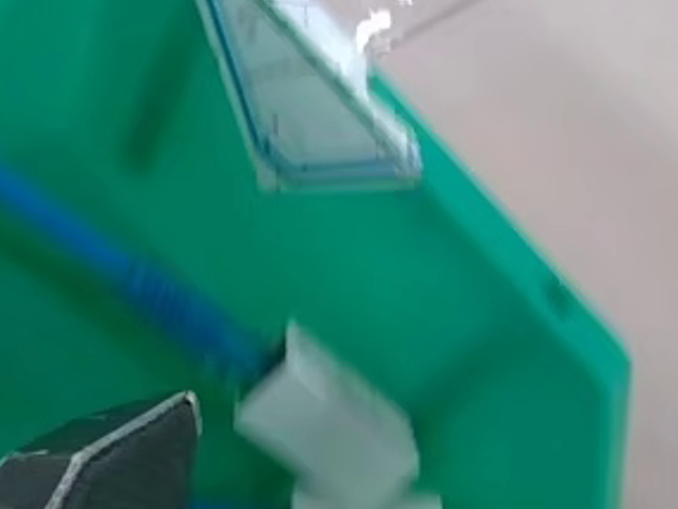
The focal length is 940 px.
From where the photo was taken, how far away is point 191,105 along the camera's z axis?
21.7cm

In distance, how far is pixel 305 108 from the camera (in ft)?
0.64

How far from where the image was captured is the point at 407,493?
0.20 meters

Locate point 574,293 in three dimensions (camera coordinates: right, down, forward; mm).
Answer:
(46, 8, 181)

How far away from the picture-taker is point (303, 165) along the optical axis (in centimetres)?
19.9

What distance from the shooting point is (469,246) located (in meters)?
0.18

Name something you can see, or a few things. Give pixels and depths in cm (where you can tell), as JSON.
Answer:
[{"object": "white coupler", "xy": [327, 412], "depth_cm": 18.9}, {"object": "blue cable", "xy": [39, 212]}]

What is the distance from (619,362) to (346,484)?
0.06 m

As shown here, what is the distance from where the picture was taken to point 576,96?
0.34 metres

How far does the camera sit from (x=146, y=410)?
9.0 centimetres

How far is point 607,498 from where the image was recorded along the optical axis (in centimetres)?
17.9

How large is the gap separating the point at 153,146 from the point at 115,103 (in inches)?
0.51

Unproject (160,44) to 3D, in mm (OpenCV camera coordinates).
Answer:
(-38, -45, 215)
